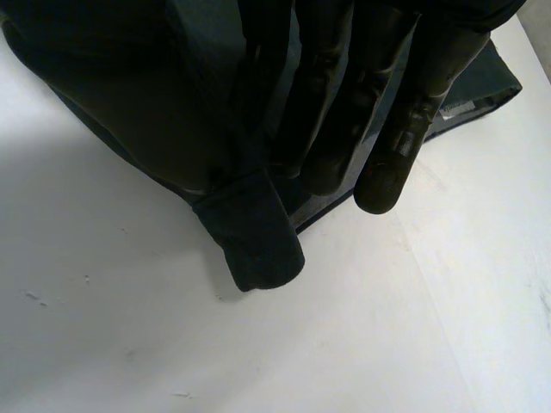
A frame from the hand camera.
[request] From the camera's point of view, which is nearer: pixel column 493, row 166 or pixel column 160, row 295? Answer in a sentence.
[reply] The nearer one is pixel column 160, row 295.
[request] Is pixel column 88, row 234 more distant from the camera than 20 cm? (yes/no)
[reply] No
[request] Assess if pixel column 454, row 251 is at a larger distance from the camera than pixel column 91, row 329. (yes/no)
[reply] Yes
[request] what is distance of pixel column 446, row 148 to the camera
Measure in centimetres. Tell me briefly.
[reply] Depth: 29.5 cm.
